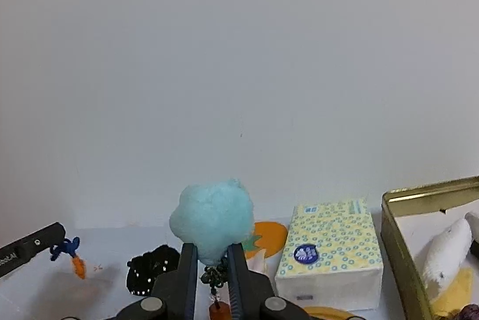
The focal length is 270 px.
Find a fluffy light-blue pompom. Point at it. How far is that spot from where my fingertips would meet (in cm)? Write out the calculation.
Where the fingertips would meet: pixel (210, 254), depth: about 12.9 cm
Fluffy light-blue pompom: pixel (213, 220), depth: about 11.7 cm
Forward = object depth - fingertip depth = 11.7 - 12.9 = -1.2 cm
Right of the fingertips: about 0.1 cm
Down from the fingertips: about -1.9 cm
Straight-line distance = sqrt(forward^2 + right^2 + down^2) = sqrt((-1.2)^2 + 0.1^2 + (-1.9)^2) = 2.2 cm
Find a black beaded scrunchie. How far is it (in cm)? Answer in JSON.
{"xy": [147, 270], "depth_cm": 28.0}
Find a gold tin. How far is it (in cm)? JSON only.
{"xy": [411, 266], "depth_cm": 15.1}
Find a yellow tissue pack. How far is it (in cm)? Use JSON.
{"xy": [332, 253], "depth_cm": 19.0}
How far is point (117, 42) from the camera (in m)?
0.35
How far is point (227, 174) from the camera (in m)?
0.38
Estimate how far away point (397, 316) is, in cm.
15.8
